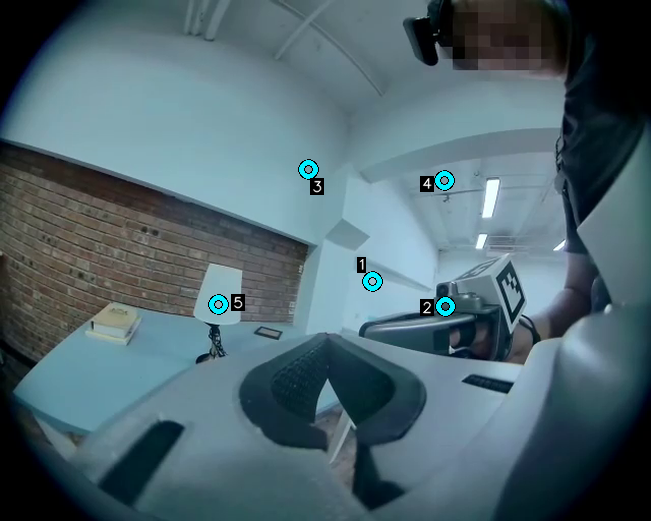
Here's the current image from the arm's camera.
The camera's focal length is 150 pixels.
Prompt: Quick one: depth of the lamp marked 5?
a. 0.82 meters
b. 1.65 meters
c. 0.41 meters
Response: c

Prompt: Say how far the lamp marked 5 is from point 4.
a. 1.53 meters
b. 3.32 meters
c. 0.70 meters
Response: b

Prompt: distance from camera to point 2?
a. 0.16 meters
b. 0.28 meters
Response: a

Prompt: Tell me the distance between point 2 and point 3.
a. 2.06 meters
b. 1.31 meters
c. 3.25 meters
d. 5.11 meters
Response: b

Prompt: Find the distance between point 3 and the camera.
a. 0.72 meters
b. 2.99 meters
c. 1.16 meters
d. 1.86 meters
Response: c

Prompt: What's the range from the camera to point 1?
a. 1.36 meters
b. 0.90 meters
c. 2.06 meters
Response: c

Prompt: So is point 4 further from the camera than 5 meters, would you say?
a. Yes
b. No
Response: b

